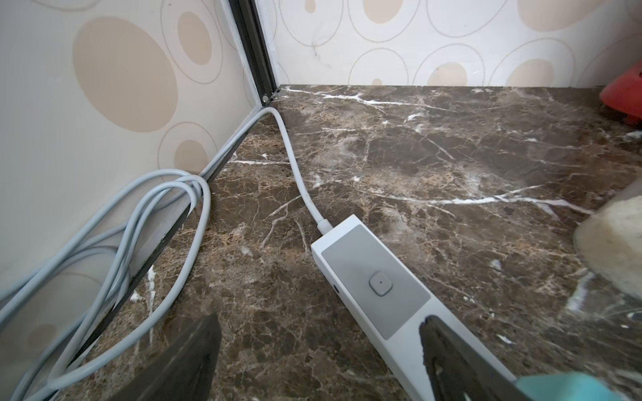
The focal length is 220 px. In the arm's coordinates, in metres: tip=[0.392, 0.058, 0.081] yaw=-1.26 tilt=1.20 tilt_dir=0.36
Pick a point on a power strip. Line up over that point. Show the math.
Power strip: at (375, 288)
Where the gripper would land: (332, 358)
Error right in the picture ≈ 0.031 m
Error up in the picture ≈ 0.029 m
Picture right, in the arm's axes = (cos(yaw), sin(yaw)) = (cos(-1.26), sin(-1.26)) = (0.306, -0.952)
Picture up, in the arm's axes = (-sin(yaw), cos(yaw)) = (0.952, 0.306)
Move = error right × picture right + error up × picture up = 0.031 × (0.306, -0.952) + 0.029 × (0.952, 0.306) = (0.037, -0.021) m
Target = tip + move = (0.392, 0.058) + (0.037, -0.021) = (0.429, 0.037) m
Length of the move = √(0.037² + (-0.021)²) = 0.043 m
Lined up before moving (within 0.02 m)? 0.043 ≥ 0.02, so no
